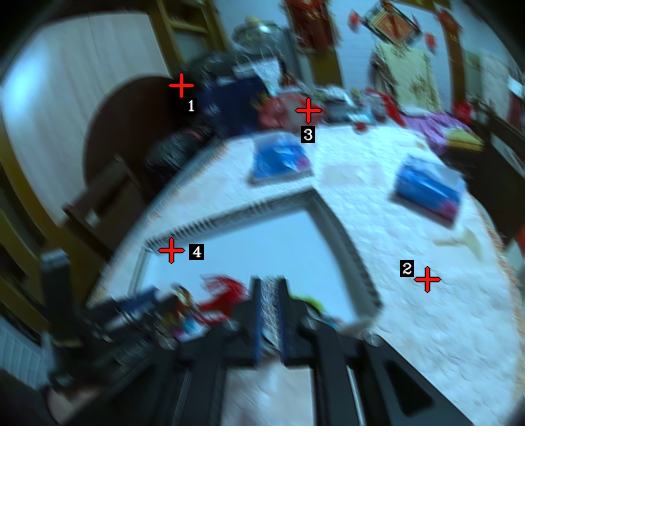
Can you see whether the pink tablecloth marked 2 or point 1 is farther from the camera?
My answer is point 1.
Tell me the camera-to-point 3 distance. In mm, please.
The camera is 576 millimeters from point 3.
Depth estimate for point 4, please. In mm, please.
I'd estimate 359 millimeters.
